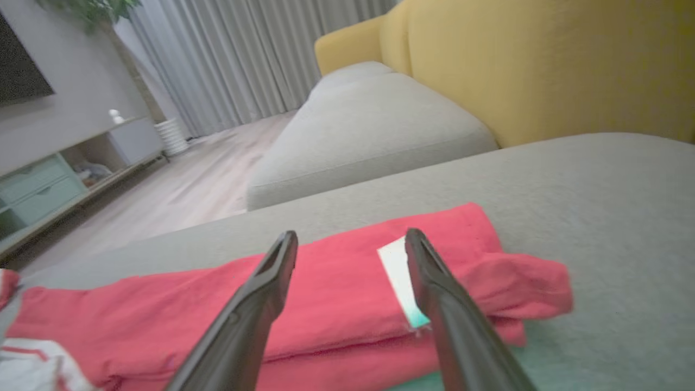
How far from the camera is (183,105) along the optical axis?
3.414m

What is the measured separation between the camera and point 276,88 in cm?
333.4

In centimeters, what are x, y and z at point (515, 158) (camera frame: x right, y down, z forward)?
(20.2, -7.2, 32.1)

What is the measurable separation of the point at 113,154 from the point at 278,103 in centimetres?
188.8

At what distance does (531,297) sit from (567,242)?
83 millimetres

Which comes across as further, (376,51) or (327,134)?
(376,51)

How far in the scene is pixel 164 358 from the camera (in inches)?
6.33

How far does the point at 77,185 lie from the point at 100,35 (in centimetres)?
178.7

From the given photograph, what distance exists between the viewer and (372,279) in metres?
0.178

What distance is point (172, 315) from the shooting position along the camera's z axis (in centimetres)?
19.1

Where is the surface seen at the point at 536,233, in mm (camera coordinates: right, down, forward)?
(142, 12, 200)

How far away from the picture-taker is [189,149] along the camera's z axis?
3.075m

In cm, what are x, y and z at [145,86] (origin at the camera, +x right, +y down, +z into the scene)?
(-214.5, -139.6, 276.7)

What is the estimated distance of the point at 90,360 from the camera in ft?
0.557

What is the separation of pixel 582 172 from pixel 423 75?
104.0 cm

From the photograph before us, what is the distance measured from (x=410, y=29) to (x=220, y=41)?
2.811 m

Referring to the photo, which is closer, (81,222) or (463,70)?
(463,70)

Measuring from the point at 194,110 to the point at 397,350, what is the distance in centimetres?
414.1

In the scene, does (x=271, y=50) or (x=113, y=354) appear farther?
(x=271, y=50)

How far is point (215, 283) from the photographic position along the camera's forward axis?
0.679ft

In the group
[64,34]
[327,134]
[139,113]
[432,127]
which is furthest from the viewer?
[139,113]

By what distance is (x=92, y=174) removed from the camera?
2084 millimetres

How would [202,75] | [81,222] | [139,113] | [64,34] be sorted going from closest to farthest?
[81,222], [64,34], [139,113], [202,75]
